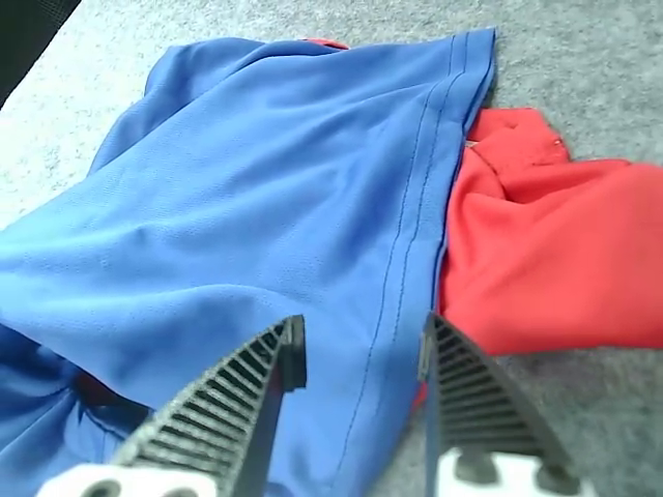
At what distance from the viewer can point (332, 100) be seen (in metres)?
0.222

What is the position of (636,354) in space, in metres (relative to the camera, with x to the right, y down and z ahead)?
(0.101, 0.034, 0.154)

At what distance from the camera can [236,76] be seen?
0.225m

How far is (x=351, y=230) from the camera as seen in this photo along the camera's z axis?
0.610ft

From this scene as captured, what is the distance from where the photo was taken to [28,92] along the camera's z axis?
35.5cm

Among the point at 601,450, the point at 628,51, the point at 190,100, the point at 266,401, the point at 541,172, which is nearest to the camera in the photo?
the point at 266,401

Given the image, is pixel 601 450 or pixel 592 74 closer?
pixel 601 450

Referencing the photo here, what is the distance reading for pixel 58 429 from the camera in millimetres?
180

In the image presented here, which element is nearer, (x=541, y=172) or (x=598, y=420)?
(x=598, y=420)

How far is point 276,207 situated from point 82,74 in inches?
9.34

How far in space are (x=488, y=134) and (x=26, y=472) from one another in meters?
0.222

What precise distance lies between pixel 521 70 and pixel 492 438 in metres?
0.189

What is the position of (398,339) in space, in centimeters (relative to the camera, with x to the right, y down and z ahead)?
(2.3, 2.9, 15.4)

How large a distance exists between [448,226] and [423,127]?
1.80 inches

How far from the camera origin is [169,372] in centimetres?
17.1

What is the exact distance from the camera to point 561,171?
6.72 inches

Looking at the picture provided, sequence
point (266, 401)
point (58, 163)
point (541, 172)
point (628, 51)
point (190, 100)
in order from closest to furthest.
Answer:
point (266, 401) → point (541, 172) → point (628, 51) → point (190, 100) → point (58, 163)

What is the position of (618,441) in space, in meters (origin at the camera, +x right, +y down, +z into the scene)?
(0.090, 0.060, 0.146)

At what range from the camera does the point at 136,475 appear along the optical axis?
0.241 ft

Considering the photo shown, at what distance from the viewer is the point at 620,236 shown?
5.72 inches

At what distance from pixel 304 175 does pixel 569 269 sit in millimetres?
110

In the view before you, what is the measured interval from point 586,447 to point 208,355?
131mm

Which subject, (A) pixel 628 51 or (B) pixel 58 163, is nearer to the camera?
(A) pixel 628 51
